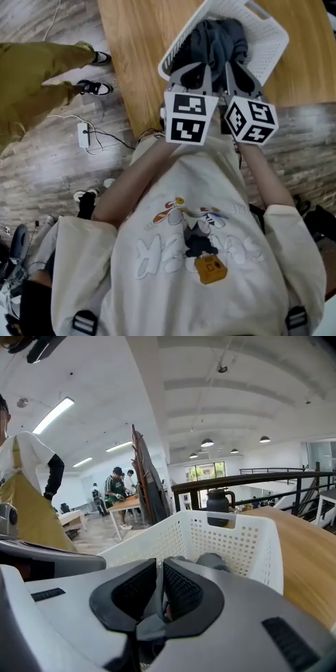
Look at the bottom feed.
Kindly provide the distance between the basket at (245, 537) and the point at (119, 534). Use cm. 210.7 cm
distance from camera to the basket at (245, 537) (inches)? 8.4 in
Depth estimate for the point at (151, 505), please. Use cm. 109.1 cm
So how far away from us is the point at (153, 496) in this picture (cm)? 108.1 cm
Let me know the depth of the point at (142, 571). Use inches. 3.0 in
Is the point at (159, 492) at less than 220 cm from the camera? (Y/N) Y
